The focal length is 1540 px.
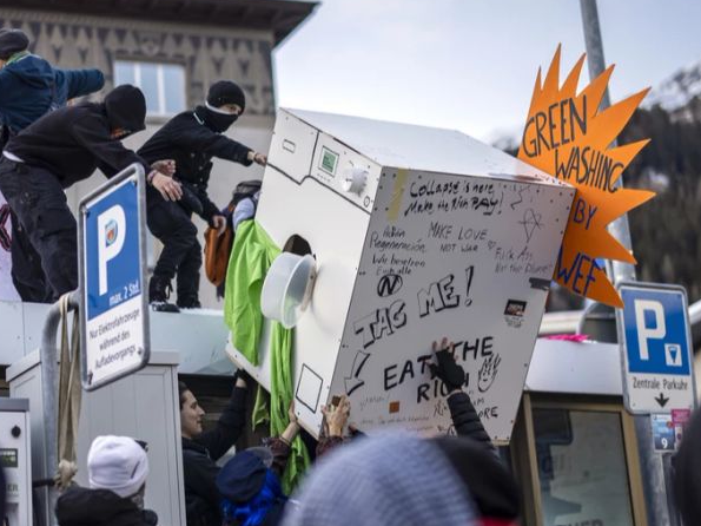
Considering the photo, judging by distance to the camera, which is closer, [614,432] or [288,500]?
[288,500]

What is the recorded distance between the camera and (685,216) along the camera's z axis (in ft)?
225

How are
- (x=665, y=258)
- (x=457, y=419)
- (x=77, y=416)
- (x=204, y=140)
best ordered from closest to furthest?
(x=77, y=416)
(x=457, y=419)
(x=204, y=140)
(x=665, y=258)

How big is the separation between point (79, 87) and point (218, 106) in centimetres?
116

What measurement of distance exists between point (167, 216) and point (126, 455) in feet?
13.9

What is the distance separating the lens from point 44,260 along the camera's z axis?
8759 mm

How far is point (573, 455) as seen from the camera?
11551 mm

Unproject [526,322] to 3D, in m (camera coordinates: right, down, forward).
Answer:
(1.05, 0.36, 9.30)

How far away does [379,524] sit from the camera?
2759 mm

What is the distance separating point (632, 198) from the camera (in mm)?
8443

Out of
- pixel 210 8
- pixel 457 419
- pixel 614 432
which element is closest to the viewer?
pixel 457 419

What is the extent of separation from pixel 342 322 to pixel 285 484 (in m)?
0.94

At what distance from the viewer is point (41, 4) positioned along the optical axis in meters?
35.4

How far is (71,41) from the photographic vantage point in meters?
35.8

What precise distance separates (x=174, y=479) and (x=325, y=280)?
145 centimetres

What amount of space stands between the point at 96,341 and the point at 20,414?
0.88 m

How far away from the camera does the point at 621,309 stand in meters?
9.76

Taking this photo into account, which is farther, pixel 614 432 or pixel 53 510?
pixel 614 432

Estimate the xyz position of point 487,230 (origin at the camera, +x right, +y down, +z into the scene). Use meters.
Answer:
(0.77, -0.18, 8.69)

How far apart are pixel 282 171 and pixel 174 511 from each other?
2.23m

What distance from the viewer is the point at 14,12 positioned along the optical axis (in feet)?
115

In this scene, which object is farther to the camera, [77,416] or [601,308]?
[601,308]

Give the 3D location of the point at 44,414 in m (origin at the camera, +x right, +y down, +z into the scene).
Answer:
(-1.38, 0.68, 6.89)
